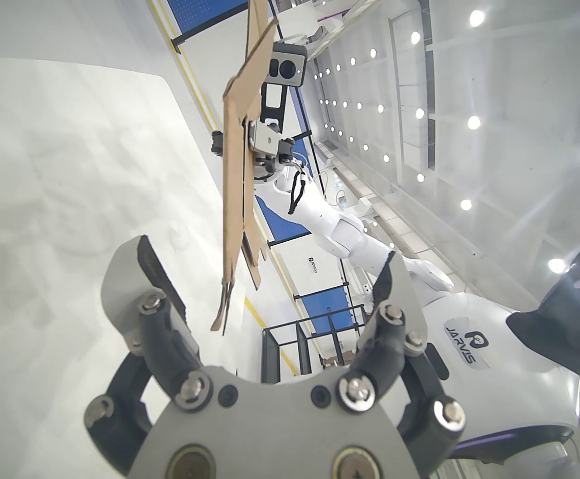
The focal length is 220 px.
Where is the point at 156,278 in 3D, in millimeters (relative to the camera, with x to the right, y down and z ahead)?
(-49, 14, 87)

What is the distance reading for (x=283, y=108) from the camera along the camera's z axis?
0.930 ft

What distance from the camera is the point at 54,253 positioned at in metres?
0.195

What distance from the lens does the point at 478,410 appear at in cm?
31.1

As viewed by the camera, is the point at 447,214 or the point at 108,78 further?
the point at 447,214

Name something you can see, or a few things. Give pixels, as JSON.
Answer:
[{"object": "carton", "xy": [235, 181]}]

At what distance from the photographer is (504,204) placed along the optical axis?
309.4 centimetres

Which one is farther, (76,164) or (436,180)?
(436,180)

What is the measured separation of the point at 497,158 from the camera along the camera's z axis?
9.676 ft

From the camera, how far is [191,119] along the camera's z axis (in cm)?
229.0

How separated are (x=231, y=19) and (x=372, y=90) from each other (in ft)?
13.211

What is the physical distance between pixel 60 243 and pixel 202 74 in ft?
10.425

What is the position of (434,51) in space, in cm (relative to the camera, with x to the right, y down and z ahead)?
(252.8, -308.7, 319.1)

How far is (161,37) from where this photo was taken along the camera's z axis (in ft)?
6.839

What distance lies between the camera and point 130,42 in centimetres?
150.3

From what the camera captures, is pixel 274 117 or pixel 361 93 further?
pixel 361 93

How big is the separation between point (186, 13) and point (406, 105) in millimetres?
4181

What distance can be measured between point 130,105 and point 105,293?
1.440 ft
